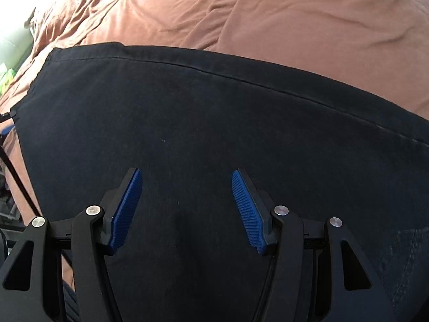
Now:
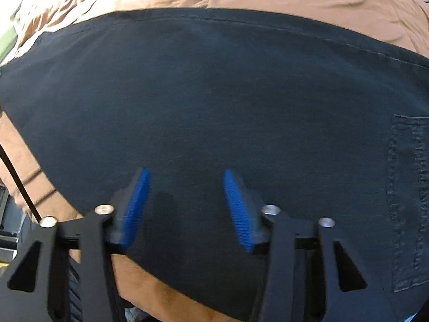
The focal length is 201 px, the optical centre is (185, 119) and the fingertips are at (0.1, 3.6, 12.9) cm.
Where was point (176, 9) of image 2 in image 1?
[179, 51]
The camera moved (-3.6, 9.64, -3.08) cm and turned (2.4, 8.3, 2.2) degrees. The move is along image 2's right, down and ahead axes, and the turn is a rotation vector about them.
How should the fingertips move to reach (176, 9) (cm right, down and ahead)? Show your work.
In image 1: (179, 51)
Lens distortion: too large to triangulate
Estimated depth: about 28.4 cm
Right of the camera: about -1.3 cm
Down from the camera: about -17.5 cm
Offset = (right, down, depth) - fingertips = (-1.3, -17.5, 28.4) - (0.1, 3.6, 12.9) = (-1.4, -21.1, 15.5) cm
Would closing now pinch that exact spot? no
